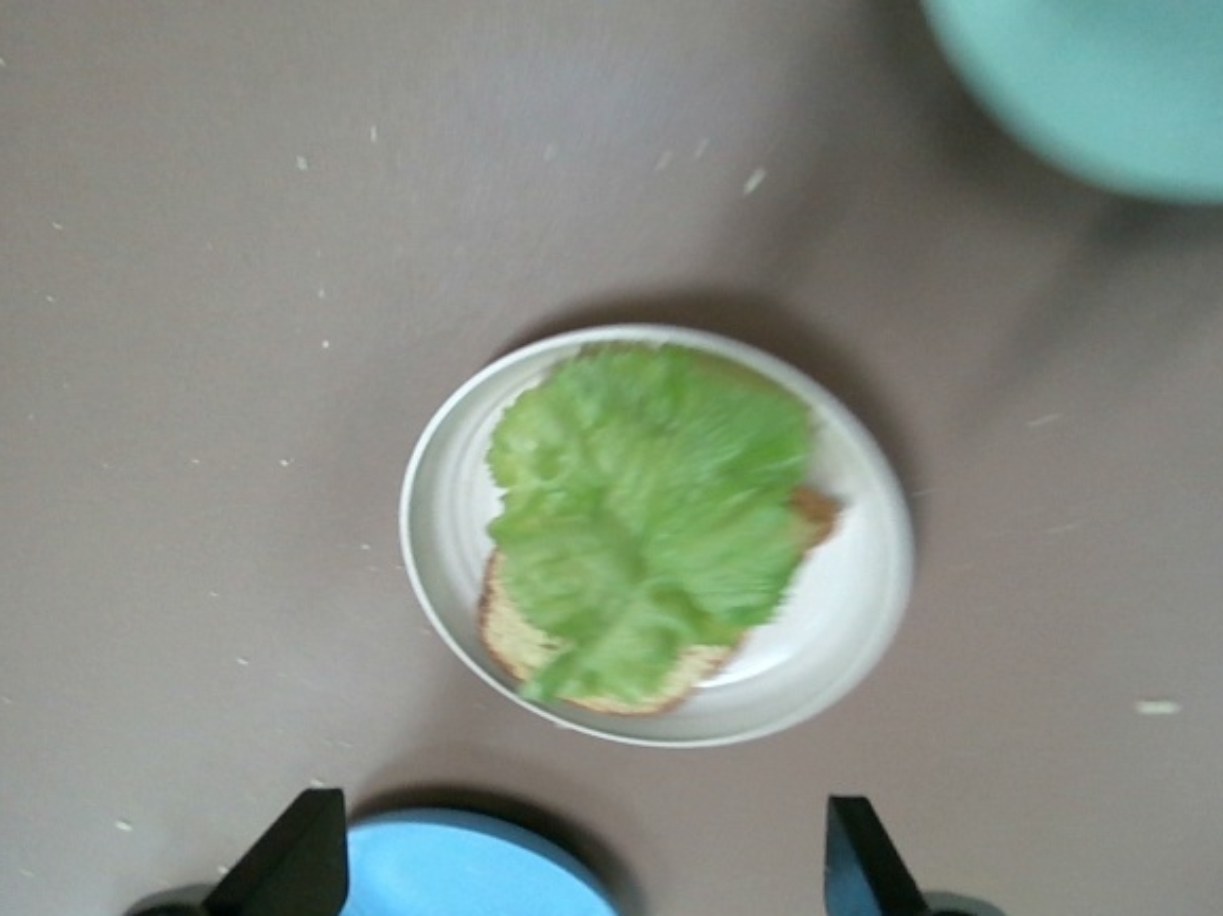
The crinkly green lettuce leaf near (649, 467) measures 12 centimetres across.
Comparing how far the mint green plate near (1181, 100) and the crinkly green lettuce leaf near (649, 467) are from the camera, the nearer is the mint green plate.
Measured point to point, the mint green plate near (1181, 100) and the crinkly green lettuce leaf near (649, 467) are 19 centimetres apart.
